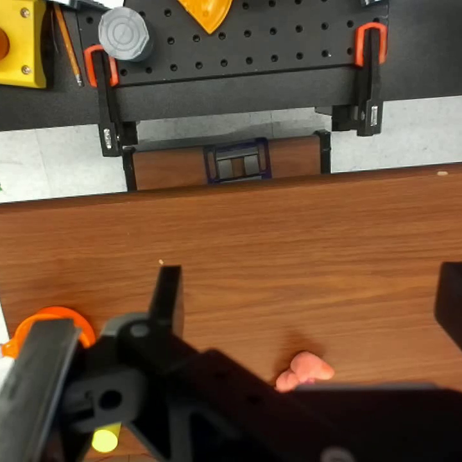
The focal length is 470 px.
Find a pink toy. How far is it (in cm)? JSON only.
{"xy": [307, 367], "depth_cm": 55.7}
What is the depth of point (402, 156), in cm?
131.9
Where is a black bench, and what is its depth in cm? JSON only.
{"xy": [247, 99], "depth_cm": 50.2}
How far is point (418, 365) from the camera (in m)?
0.60
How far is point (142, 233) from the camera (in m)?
0.53
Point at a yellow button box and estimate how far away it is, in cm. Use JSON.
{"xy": [4, 42], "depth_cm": 42.2}
